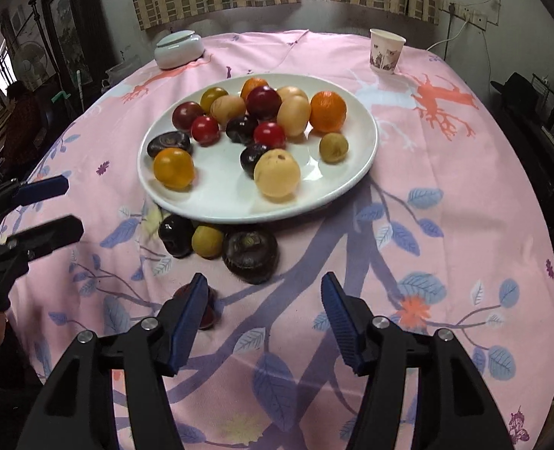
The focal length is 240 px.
I want to know how far the spot at column 232, row 64 is from the camera.
40 cm.
The spot at column 115, row 322 and the spot at column 365, row 245: distance?
21 cm.
From the camera, how far is the spot at column 387, row 346?
6 cm.
Please tell me the depth of the spot at column 387, row 285 as seen from the camera.
16 cm.
Length of the straight line joining the spot at column 387, row 285 and the spot at column 350, row 281?
3 cm.
Distance between the spot at column 338, row 73 and the spot at column 232, row 64 please
22 cm.
How far is the spot at column 365, row 245 from me, looking through this camera?
18 cm.
Please report the distance between the lens and the spot at column 350, row 281.
16 cm.
